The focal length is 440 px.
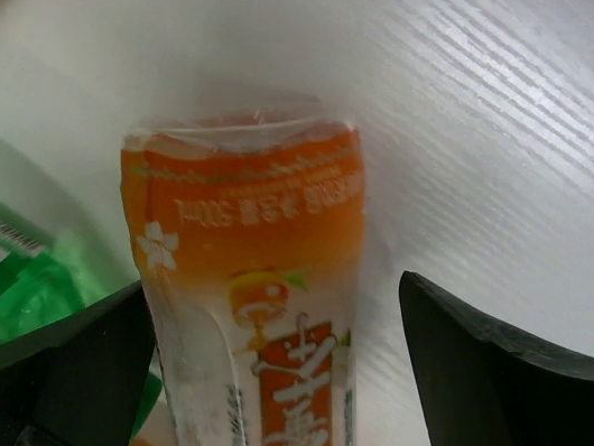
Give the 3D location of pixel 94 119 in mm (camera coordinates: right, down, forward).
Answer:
(-74, -38, 160)

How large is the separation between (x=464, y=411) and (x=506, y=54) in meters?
0.11

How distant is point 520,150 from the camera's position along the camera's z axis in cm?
14.6

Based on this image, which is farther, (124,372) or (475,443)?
(124,372)

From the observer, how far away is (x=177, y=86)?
15.3 cm

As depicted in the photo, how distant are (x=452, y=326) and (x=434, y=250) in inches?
2.60

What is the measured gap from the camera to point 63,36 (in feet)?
0.50

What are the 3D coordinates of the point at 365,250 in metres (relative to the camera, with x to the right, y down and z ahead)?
(0.026, 0.010, 0.165)

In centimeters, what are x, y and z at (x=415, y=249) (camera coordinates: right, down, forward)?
(4.3, 1.0, 16.2)

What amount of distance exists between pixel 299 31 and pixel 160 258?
87mm

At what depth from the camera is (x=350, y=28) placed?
0.460 feet

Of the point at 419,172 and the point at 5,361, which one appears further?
the point at 419,172

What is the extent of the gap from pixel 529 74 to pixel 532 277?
2.80 inches

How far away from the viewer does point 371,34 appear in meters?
0.14

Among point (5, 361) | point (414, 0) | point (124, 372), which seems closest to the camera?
point (5, 361)

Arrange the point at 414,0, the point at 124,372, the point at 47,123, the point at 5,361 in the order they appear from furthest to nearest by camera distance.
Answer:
the point at 47,123, the point at 414,0, the point at 124,372, the point at 5,361

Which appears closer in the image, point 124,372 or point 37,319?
point 124,372

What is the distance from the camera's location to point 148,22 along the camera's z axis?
14.7cm

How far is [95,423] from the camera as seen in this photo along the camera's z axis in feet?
0.32

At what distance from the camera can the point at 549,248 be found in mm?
156

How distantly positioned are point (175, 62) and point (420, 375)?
0.13 metres

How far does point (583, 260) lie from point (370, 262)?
0.07 meters

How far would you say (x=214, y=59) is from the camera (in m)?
0.15
